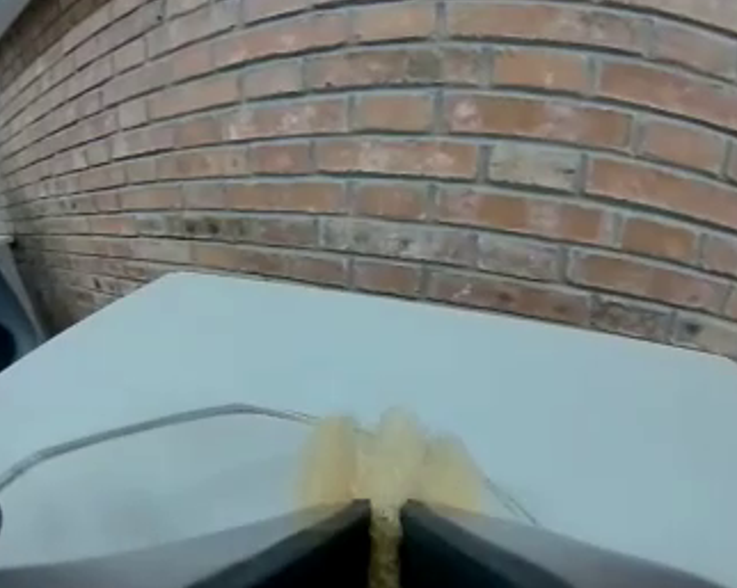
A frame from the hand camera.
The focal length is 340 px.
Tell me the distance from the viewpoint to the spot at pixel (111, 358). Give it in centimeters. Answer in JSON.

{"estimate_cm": 32.3}

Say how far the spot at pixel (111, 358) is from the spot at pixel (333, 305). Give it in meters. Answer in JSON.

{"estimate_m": 0.262}

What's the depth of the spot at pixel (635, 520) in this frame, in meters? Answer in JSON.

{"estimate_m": 0.153}

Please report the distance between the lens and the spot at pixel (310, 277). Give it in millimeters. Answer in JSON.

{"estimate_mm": 602}

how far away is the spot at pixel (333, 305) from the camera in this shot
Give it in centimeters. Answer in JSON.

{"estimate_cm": 42.6}

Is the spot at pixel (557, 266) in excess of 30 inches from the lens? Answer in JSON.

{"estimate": false}

